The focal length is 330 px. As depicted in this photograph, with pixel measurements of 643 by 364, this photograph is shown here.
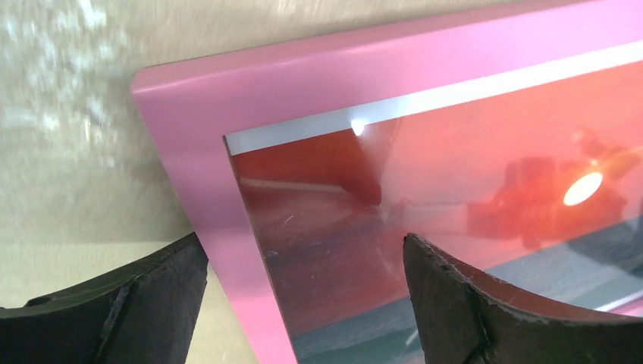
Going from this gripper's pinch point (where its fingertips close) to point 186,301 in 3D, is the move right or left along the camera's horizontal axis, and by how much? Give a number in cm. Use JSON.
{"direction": "left", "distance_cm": 4.1}

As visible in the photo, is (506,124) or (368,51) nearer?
(368,51)

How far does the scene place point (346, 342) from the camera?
0.215 metres

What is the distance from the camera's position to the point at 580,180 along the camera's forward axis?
0.190m

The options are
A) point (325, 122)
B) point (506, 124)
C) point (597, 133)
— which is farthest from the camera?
point (597, 133)

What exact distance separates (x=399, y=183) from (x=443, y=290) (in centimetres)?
6.2

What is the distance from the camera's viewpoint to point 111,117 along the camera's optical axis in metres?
0.108

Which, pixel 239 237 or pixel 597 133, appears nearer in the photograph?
pixel 239 237

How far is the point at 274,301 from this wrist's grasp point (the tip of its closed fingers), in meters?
0.036

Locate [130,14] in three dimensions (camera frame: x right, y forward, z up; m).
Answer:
(-0.057, 0.094, 0.050)

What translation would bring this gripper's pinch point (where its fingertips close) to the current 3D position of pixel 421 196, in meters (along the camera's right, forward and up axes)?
(0.055, 0.012, 0.019)

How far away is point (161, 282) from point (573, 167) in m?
0.211

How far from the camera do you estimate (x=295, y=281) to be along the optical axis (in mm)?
167

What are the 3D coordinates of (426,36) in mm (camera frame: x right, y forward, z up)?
(32, 105, 48)

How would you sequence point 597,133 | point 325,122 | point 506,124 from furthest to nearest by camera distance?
point 597,133
point 506,124
point 325,122

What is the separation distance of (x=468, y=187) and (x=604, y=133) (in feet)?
0.269

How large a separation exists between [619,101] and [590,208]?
0.079 meters

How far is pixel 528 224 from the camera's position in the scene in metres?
0.202

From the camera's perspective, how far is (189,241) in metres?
0.123

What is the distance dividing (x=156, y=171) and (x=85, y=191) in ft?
0.087

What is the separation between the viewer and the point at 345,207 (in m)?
0.149

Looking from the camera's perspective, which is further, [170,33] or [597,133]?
[597,133]

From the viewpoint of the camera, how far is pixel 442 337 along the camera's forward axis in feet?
0.326

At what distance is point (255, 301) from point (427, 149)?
4.13 inches

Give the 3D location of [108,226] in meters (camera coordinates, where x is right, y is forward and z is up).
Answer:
(-0.089, 0.131, -0.017)

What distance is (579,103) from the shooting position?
15.6 centimetres

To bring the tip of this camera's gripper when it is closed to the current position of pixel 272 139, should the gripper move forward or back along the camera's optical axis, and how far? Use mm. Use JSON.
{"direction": "back", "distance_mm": 28}
